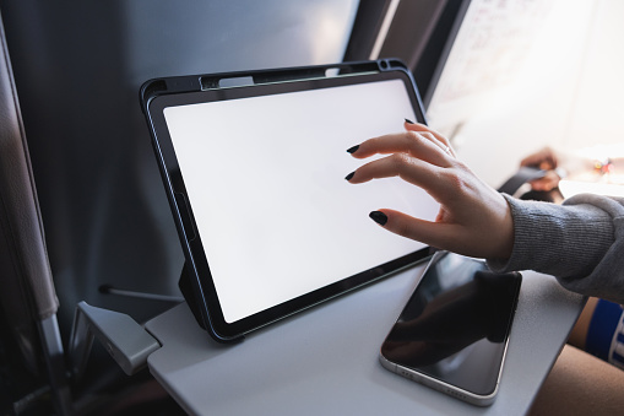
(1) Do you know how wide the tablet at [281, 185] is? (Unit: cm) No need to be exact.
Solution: 21 centimetres
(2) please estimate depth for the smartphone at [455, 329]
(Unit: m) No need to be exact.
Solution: 0.37 metres
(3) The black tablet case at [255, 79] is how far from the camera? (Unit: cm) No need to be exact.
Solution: 39 centimetres
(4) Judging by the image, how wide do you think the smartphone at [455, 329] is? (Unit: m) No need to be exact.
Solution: 0.07 metres
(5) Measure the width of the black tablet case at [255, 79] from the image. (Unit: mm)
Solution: 214 millimetres
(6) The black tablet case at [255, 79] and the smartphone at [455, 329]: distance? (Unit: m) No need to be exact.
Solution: 0.22 metres
